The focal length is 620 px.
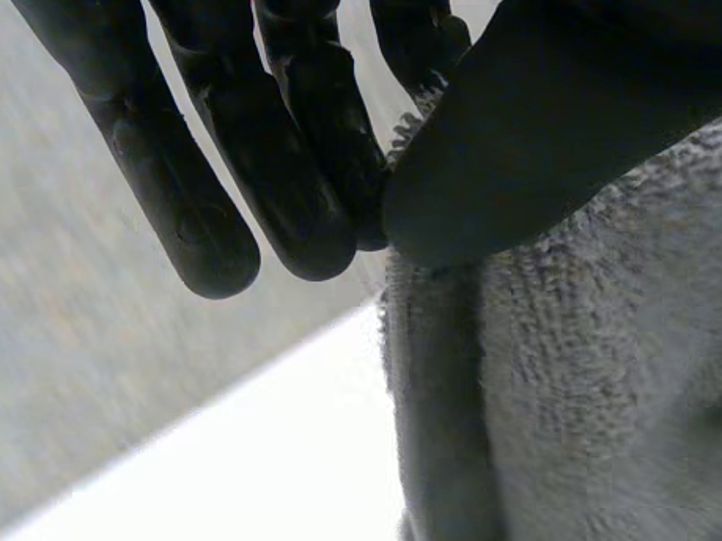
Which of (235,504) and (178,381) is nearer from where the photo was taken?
(235,504)

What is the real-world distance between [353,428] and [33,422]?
1.158 ft

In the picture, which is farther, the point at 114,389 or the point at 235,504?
the point at 114,389

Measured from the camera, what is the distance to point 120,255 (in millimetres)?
646

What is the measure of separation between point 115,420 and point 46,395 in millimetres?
72

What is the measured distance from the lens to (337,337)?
69.6 centimetres

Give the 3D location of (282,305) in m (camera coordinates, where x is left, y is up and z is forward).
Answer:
(0.090, -0.041, 0.713)

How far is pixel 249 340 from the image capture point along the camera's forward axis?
0.703m

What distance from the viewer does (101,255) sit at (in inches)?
25.18

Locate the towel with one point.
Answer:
[669,408]

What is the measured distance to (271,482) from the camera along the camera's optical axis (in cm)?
48.8

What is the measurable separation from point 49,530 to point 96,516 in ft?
0.200

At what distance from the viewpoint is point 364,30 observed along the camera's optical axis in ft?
2.335

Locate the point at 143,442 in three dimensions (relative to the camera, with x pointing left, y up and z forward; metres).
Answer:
(0.235, -0.187, 0.672)

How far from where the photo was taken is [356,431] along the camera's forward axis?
0.496m

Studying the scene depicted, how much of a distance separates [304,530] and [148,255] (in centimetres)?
35.9

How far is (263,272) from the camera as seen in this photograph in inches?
27.59
